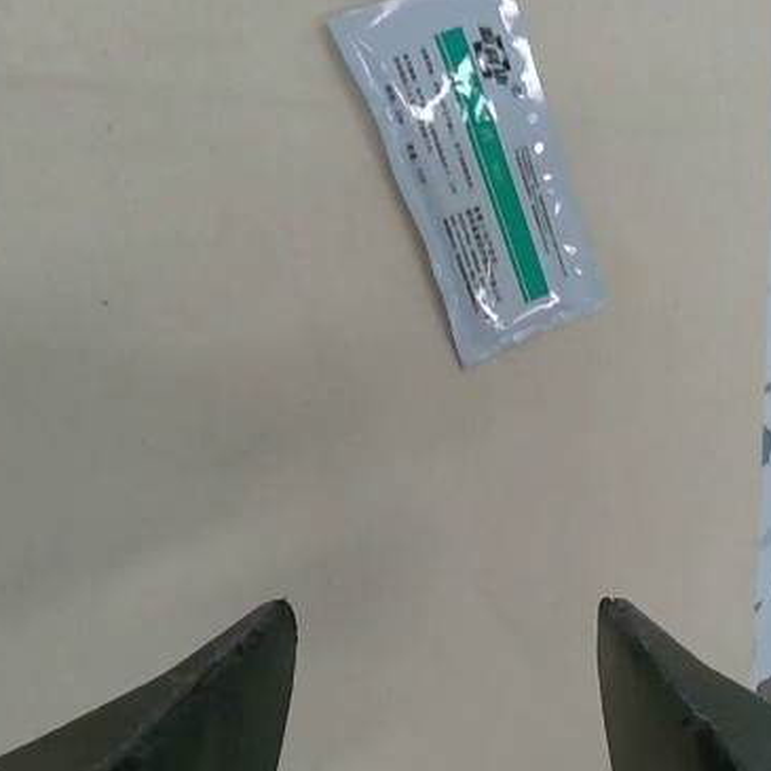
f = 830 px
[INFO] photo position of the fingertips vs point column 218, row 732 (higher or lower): Higher.
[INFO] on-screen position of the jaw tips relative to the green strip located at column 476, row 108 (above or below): Below.
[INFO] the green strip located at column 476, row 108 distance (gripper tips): 5.5 inches.
